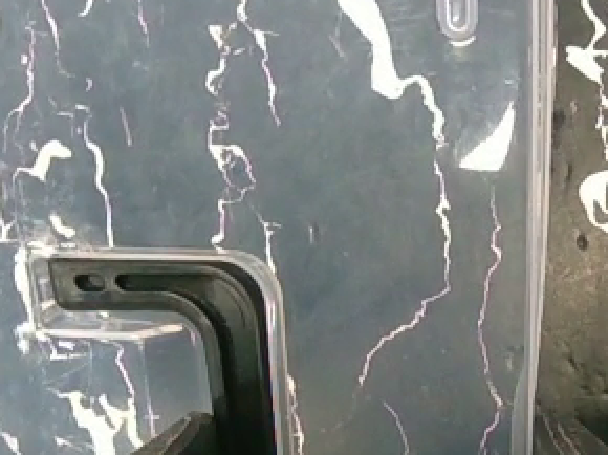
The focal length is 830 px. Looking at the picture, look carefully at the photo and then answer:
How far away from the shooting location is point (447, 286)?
187 mm

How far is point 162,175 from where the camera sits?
0.233 m

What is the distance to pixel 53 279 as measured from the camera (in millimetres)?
250

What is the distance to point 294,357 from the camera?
8.16 inches

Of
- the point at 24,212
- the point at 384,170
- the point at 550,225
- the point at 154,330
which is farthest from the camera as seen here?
the point at 24,212

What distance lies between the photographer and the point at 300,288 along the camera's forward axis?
8.19 inches

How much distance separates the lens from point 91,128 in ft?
0.813

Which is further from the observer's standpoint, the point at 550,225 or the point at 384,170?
the point at 384,170

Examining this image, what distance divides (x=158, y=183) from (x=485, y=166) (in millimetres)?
93

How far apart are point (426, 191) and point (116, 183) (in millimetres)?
94

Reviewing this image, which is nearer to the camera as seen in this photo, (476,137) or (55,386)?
(476,137)

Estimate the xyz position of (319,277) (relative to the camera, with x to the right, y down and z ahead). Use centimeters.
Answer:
(0.4, 1.3, 20.5)

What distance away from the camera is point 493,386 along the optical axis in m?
0.180

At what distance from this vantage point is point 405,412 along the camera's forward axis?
190mm

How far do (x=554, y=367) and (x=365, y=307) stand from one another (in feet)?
0.158

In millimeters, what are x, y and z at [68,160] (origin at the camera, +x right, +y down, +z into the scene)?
(-67, -18, 252)

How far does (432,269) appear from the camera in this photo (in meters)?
0.190

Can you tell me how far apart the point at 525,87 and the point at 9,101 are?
6.26 inches

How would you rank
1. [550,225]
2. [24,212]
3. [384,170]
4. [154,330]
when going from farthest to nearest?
[24,212] → [154,330] → [384,170] → [550,225]

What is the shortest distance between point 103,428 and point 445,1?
148 mm

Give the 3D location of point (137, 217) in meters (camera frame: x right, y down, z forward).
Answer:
(-0.045, -0.002, 0.237)

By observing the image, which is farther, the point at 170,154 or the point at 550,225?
the point at 170,154

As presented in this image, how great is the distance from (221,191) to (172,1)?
0.054 meters
